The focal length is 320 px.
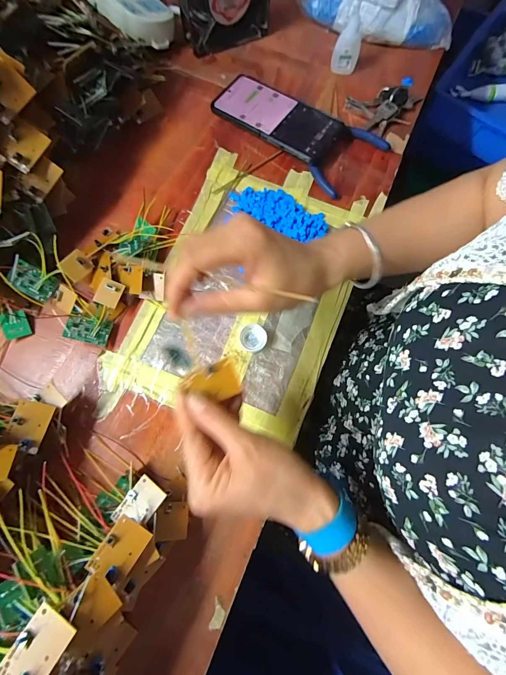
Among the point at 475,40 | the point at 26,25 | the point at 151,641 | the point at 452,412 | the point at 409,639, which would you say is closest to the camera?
the point at 452,412

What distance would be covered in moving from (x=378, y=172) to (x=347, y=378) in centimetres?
28.8

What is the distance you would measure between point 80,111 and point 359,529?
522mm

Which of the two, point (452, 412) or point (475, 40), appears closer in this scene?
point (452, 412)

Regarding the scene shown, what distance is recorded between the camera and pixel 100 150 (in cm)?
43.2

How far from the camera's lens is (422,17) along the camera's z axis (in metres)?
0.477

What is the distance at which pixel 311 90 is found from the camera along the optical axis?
0.481 m

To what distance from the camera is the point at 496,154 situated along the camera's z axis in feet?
2.396

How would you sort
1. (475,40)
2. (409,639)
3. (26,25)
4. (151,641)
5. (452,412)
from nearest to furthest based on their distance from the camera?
(452,412), (409,639), (151,641), (26,25), (475,40)

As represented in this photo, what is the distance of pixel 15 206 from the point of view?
0.355 metres

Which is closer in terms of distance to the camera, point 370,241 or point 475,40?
point 370,241

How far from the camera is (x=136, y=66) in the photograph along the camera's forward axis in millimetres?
442

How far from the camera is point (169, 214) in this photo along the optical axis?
40.2cm

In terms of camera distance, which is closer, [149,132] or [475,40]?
[149,132]

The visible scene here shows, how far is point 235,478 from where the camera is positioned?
0.704 feet

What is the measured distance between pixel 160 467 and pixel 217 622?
14.9 centimetres

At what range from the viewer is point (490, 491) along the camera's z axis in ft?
0.544

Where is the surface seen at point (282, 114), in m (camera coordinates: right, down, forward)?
(0.041, -0.303, 0.440)

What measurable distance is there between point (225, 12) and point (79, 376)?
1.766 ft

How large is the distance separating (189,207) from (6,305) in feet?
0.798

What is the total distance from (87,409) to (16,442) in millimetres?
68

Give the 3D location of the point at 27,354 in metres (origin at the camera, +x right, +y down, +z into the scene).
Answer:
(-0.256, 0.020, 0.366)

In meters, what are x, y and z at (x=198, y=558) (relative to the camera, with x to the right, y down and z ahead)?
(-0.053, 0.214, 0.313)
